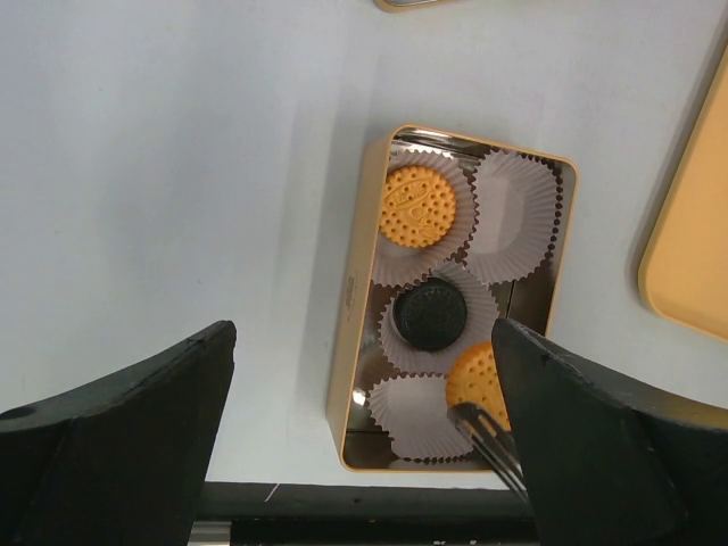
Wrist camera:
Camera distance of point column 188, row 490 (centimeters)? Depth: 11.0 centimeters.
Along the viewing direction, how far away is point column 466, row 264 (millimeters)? Approximately 262 millimeters.
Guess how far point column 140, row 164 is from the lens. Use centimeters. Roughly 24.0 centimeters.
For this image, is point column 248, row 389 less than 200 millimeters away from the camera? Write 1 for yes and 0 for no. 0
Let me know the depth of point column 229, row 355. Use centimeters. Its depth is about 14.4 centimeters.
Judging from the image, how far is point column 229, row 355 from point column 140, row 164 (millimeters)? They're about 151 millimeters apart.
